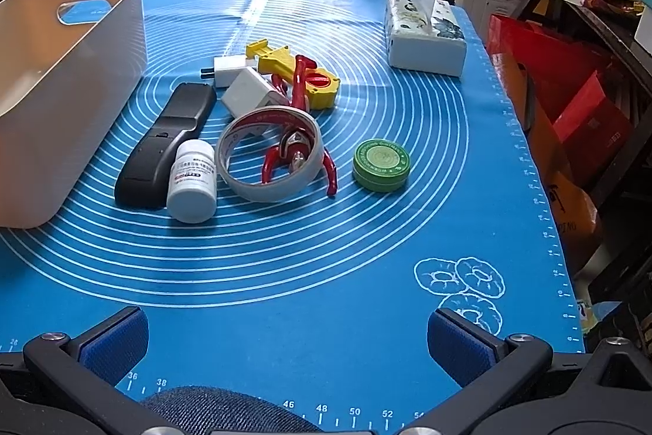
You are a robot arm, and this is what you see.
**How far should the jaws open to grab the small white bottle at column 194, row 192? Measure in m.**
Best guess: 0.035 m.

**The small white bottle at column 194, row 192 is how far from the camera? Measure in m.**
Close to 0.310 m.

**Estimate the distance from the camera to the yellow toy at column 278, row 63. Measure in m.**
Roughly 0.438 m.

